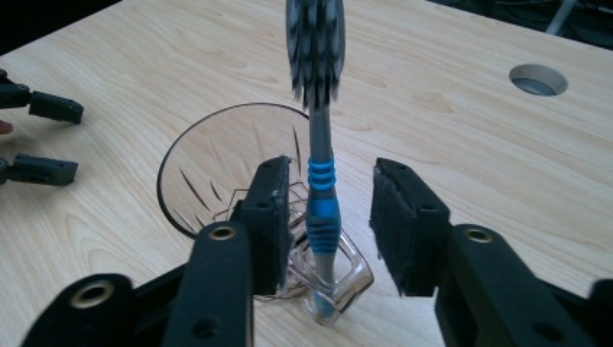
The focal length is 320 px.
I want the depth gap: how far behind the spot at 589,266 is the spot at 142,80? Report lengths in inches. No need to be exact.
=> 6 in
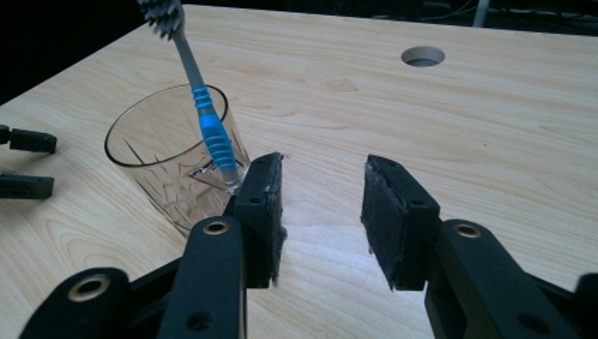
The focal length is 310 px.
I want the depth gap: how far behind the spot at 136,277 is the spot at 343,110? Report lengths in inches. No need to be exact.
=> 4 in
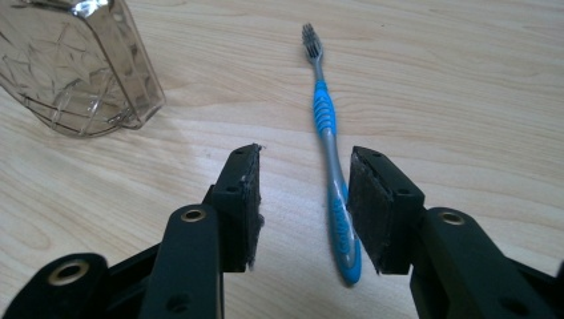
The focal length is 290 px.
I want the depth gap: how far behind the spot at 67,13 is the spot at 475,52? Report lengths in inches. No need to be exact.
=> 4 in
